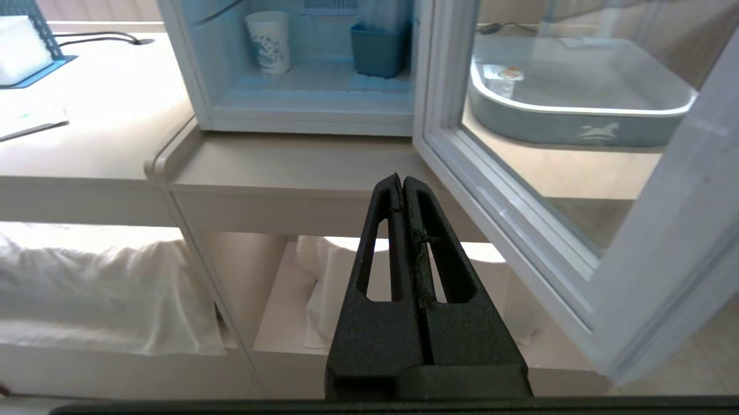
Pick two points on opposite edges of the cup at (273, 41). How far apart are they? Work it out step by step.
Actual span ≈ 5.8 cm
Endpoints: (252, 43), (288, 41)
Span in pixels = √((288 - 252)² + (43 - 41)²) = 36 px
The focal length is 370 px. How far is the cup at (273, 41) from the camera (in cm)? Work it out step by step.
Distance = focal length · actual span / span in pixels = 370 · 5.8 / 36 = 59.6 cm
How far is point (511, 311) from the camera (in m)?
0.781
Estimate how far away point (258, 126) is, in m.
0.582
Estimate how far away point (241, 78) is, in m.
0.635
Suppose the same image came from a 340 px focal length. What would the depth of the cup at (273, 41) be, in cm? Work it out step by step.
Distance = focal length · actual span / span in pixels = 340 · 5.8 / 36 = 54.8 cm
